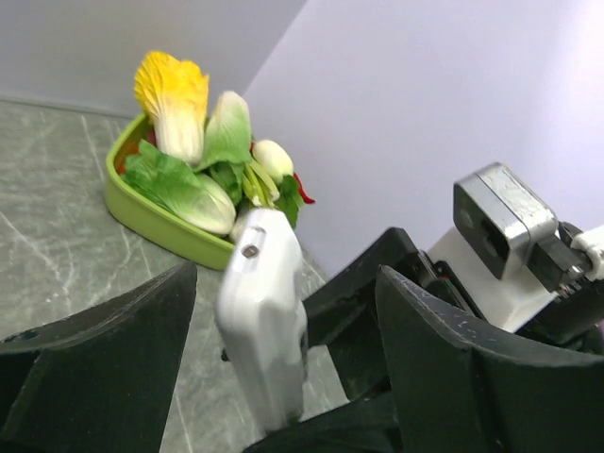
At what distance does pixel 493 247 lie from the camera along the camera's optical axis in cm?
16.9

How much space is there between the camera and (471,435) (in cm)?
6.9

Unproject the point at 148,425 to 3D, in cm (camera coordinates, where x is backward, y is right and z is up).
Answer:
(-10.4, -4.3, -5.6)

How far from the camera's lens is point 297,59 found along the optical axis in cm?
83.9

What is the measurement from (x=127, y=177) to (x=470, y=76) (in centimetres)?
61.2

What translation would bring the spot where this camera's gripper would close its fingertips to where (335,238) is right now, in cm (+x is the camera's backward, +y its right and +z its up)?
(-69.6, 8.5, -0.4)

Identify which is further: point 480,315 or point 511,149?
point 511,149

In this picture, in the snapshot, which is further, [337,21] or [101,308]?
[337,21]

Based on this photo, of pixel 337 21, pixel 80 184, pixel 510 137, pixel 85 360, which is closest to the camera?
pixel 85 360

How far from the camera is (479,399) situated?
6.4cm

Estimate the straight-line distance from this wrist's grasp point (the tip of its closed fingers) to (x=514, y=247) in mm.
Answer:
97

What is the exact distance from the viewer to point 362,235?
813 mm

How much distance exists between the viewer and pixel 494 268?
177 mm

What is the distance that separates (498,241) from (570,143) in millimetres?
610

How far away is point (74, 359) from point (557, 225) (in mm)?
173

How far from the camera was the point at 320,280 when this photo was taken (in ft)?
2.602

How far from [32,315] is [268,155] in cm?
41.8

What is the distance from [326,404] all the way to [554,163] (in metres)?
0.557

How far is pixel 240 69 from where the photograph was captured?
852 mm

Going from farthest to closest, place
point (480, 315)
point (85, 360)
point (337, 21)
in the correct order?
1. point (337, 21)
2. point (480, 315)
3. point (85, 360)

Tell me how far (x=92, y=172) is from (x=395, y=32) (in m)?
0.618

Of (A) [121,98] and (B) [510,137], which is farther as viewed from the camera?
(A) [121,98]

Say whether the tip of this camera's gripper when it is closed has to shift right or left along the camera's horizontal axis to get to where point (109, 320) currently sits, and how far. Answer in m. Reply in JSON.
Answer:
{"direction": "left", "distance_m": 0.039}

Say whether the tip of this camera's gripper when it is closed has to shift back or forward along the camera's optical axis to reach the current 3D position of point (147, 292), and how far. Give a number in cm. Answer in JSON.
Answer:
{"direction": "back", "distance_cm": 4.1}

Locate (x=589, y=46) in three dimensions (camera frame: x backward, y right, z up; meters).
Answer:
(-0.596, 0.469, 0.296)

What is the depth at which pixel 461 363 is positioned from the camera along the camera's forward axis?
0.071m

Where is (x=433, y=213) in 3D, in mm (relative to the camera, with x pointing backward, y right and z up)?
(-737, 266, 30)
